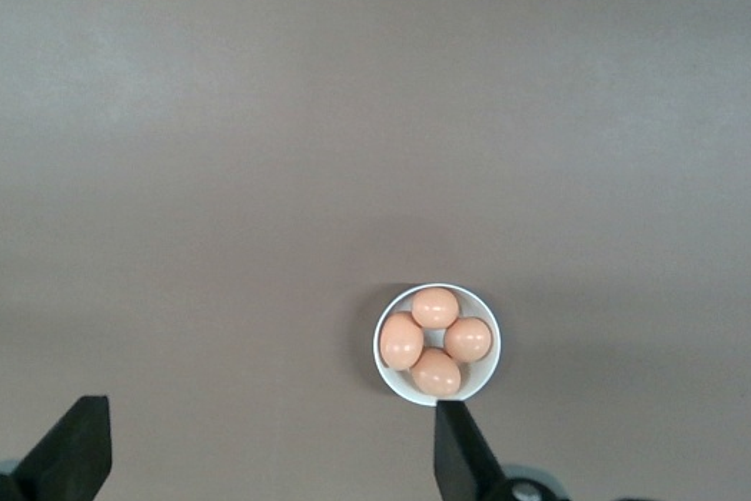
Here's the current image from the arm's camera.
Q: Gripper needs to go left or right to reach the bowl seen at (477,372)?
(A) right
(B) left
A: (A) right
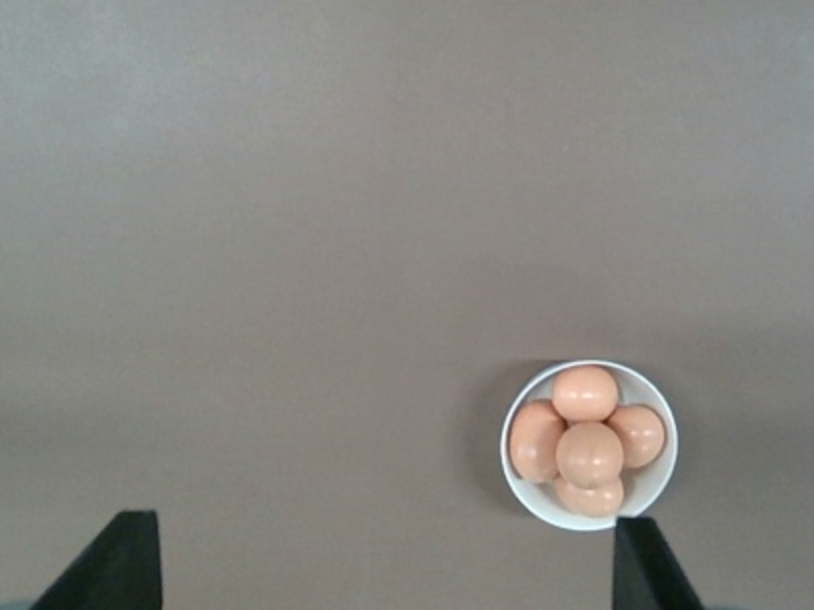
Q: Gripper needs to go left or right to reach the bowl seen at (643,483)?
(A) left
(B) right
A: (B) right
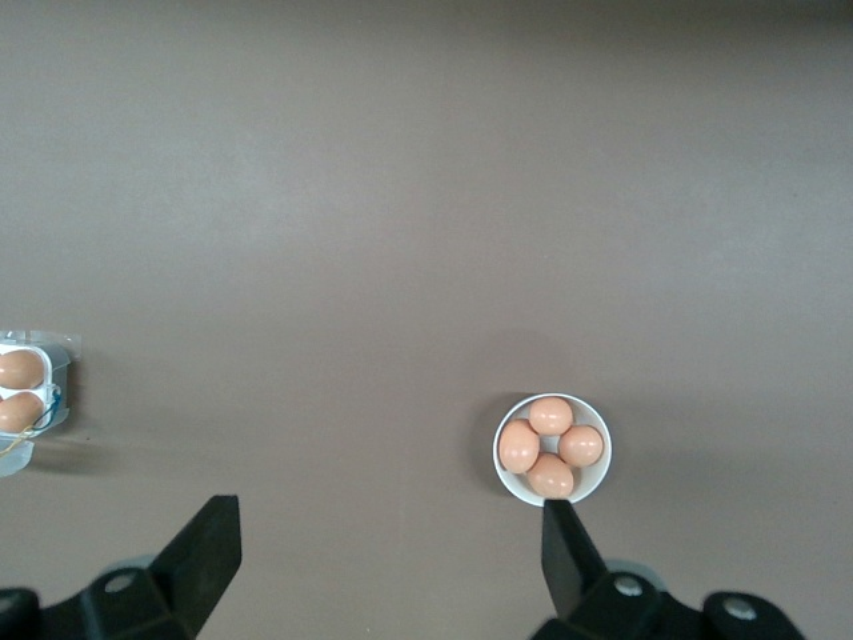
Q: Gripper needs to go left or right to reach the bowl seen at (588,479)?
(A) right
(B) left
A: (A) right
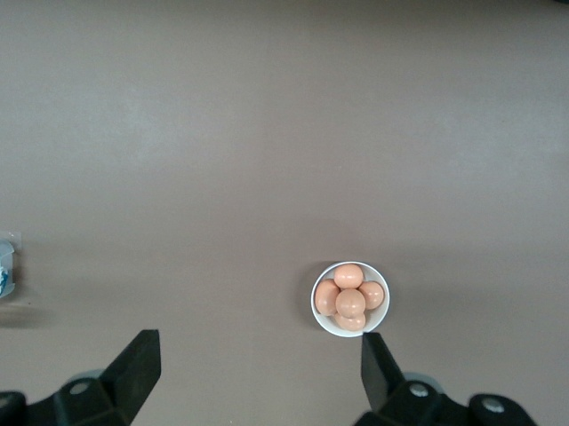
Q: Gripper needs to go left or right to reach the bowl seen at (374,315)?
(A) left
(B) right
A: (B) right
